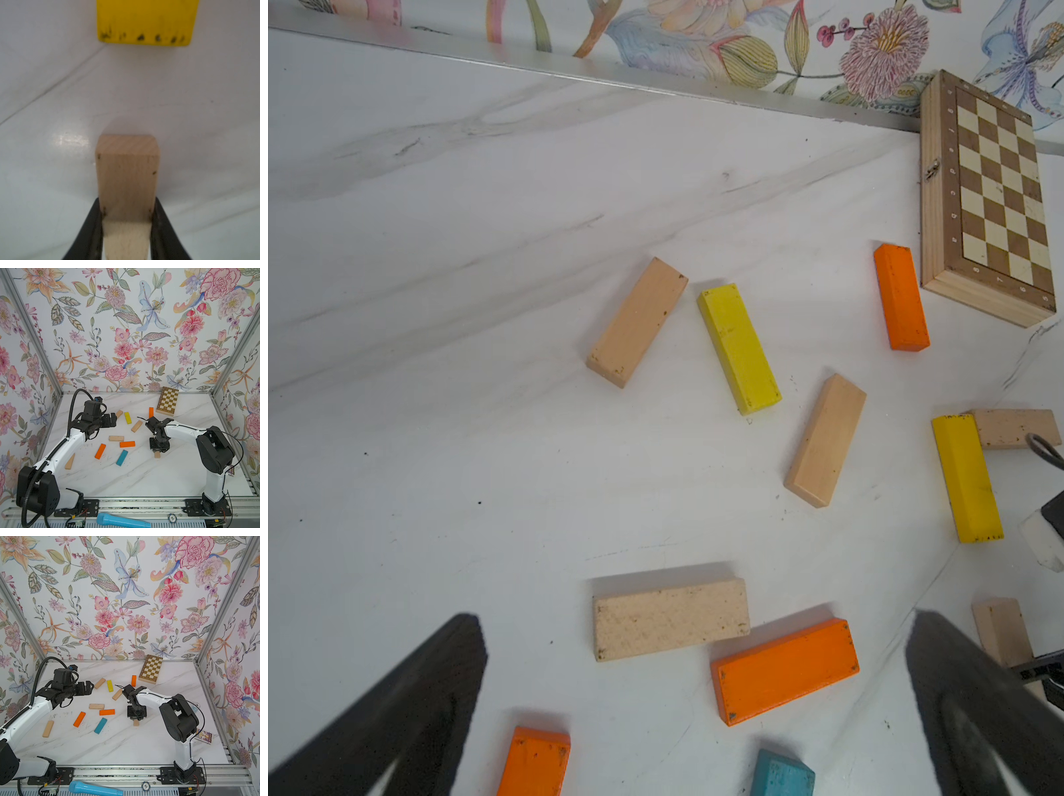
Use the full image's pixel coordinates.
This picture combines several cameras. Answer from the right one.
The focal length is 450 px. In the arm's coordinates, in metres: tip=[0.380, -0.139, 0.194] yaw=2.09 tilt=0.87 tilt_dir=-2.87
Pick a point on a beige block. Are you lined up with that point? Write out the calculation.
Beige block: at (671, 617)
Spot straight below the gripper: (614, 597)
Gap right in the image ≈ 0.032 m
Gap up in the image ≈ -0.010 m
Image right, in the arm's axes = (cos(yaw), sin(yaw)) = (cos(2.09), sin(2.09)) = (-0.496, 0.868)
Image up, in the arm's axes = (-sin(yaw), cos(yaw)) = (-0.868, -0.496)
Move = gap right * image right + gap up * image up = 0.032 * (-0.496, 0.868) + (-0.010) * (-0.868, -0.496) = (-0.007, 0.033) m
Target = tip + move = (0.380, -0.139) + (-0.007, 0.033) = (0.373, -0.106) m
Distance to move = sqrt((-0.007)^2 + 0.033^2) = 0.034 m
Lined up (within 0.02 m)? 0.034 >= 0.02, so no
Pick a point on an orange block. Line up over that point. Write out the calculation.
Orange block: at (783, 669)
Spot straight below the gripper: (614, 597)
Gap right in the image ≈ 0.100 m
Gap up in the image ≈ -0.037 m
Image right, in the arm's axes = (cos(yaw), sin(yaw)) = (cos(2.09), sin(2.09)) = (-0.496, 0.868)
Image up, in the arm's axes = (-sin(yaw), cos(yaw)) = (-0.868, -0.496)
Move = gap right * image right + gap up * image up = 0.100 * (-0.496, 0.868) + (-0.037) * (-0.868, -0.496) = (-0.017, 0.105) m
Target = tip + move = (0.380, -0.139) + (-0.017, 0.105) = (0.363, -0.034) m
Distance to move = sqrt((-0.017)^2 + 0.105^2) = 0.106 m
Lined up before the move (within 0.02 m)? 0.106 >= 0.02, so no
